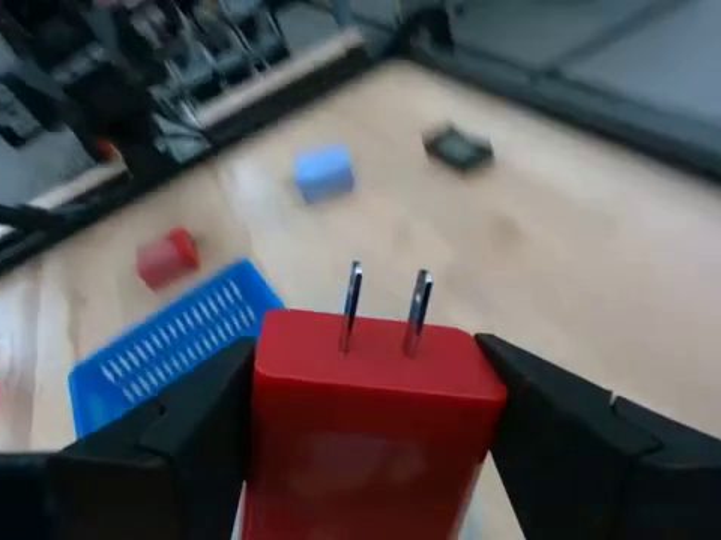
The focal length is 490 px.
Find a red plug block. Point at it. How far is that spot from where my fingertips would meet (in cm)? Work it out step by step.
Where the fingertips would meet: pixel (362, 355), depth ≈ 10.9 cm
Red plug block: pixel (376, 404), depth ≈ 8.2 cm
Ahead = object depth − fingertip depth = 8.2 − 10.9 = -2.7 cm
Right of the fingertips ≈ 0.0 cm
Down from the fingertips ≈ 0.4 cm
Distance = √(ahead² + right² + down²) = √((-2.7)² + 0.0² + 0.4²) = 2.7 cm
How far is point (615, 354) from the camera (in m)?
0.274
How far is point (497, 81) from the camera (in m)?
0.499
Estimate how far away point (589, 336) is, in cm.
28.7
